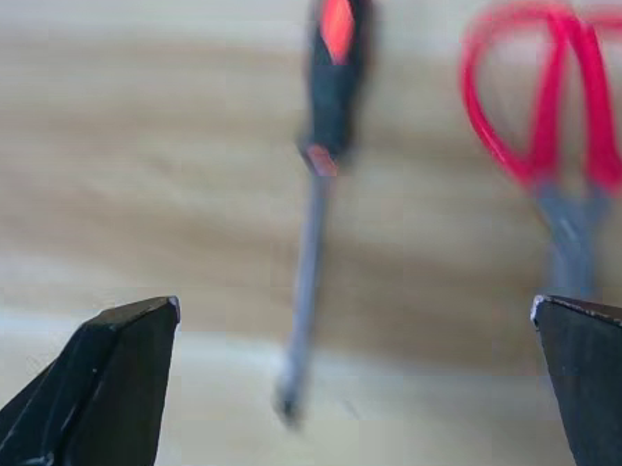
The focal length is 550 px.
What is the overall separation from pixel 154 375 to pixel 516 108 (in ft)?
0.592

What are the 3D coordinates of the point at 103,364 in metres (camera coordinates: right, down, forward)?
(-0.027, 0.017, 0.069)

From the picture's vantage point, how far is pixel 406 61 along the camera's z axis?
0.230 m

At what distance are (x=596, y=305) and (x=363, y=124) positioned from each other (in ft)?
0.476

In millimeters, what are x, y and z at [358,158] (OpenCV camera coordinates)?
(18, -29, 217)

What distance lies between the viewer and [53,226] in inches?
8.90

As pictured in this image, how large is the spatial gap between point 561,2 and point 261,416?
20.6 centimetres

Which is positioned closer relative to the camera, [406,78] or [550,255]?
[550,255]

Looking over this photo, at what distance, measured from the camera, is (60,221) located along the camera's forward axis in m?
0.226

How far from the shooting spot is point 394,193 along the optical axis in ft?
0.689

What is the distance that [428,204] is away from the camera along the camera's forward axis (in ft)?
0.679

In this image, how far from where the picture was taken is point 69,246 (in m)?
0.222

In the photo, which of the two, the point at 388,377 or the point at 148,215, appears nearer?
the point at 388,377

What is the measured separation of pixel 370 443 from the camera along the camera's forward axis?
184 mm

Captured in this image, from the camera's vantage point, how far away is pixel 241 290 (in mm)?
207

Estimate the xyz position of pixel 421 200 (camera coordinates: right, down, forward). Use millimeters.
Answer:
(42, -12, 208)

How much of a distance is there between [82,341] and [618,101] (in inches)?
8.41

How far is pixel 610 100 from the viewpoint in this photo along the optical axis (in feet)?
0.695

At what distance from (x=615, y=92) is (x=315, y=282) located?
138 millimetres
